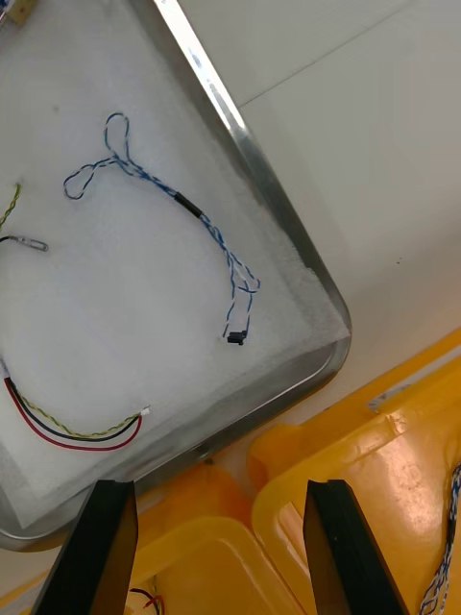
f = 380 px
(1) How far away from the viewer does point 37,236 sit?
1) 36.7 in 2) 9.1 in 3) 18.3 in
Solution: 2)
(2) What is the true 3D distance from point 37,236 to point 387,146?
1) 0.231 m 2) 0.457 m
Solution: 1)
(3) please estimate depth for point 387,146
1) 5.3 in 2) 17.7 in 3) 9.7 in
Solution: 3)
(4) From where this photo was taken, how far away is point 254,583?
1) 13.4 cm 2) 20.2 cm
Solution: 2)
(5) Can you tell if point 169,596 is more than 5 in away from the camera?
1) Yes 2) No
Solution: 1)
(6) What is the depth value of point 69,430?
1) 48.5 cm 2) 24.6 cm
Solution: 2)
